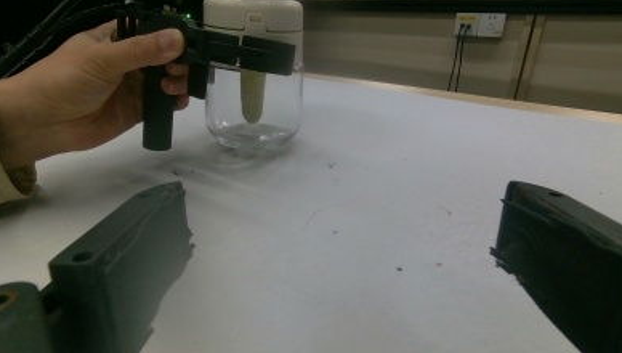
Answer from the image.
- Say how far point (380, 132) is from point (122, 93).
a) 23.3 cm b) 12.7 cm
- a
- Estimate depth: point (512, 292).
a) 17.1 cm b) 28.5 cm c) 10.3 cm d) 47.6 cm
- a
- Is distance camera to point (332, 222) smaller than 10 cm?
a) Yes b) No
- b
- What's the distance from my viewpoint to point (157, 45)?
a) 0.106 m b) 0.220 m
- b
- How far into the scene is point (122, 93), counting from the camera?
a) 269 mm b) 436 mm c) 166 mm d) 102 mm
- a
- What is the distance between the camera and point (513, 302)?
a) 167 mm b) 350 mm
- a
